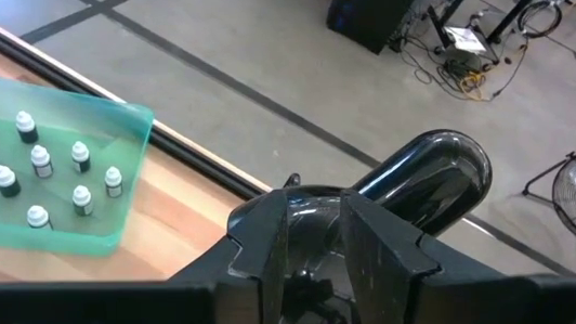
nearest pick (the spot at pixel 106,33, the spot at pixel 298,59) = spot at pixel 106,33
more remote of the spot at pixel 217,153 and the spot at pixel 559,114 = spot at pixel 559,114
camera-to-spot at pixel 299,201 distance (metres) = 0.21
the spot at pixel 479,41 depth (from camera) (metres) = 2.95
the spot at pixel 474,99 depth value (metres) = 2.69
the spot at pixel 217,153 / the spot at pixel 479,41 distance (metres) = 2.57
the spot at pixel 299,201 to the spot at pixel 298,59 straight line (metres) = 2.16
